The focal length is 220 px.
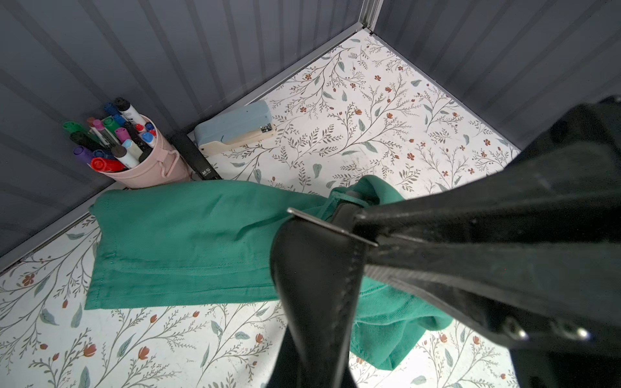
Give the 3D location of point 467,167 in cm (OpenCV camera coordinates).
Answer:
(34.5, -5.4, 47.9)

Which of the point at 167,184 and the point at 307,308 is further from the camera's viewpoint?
the point at 167,184

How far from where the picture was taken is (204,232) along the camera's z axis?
1.196 feet

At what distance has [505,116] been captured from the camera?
547 millimetres

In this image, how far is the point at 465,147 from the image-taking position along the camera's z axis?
497 millimetres

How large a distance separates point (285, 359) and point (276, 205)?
0.32 meters

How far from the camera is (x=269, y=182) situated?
0.42m

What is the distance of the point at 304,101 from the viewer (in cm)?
49.8

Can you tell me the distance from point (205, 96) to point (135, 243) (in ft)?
0.92

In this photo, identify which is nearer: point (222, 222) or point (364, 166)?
point (222, 222)

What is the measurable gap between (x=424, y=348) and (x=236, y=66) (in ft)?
1.93

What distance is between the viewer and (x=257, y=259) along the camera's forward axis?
14.10 inches

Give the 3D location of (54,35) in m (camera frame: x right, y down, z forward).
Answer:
(-0.285, -0.166, 0.242)

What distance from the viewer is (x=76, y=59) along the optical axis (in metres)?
0.27

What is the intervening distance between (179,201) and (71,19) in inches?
9.00

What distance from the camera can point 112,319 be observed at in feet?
1.06

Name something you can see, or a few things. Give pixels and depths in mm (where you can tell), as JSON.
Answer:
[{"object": "back wall", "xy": [194, 58], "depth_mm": 370}, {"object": "black stapler", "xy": [198, 157], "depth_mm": 385}, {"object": "belt strap", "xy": [312, 286]}, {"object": "blue stapler", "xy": [235, 129], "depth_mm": 404}]

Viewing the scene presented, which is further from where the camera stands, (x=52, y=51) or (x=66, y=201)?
(x=66, y=201)
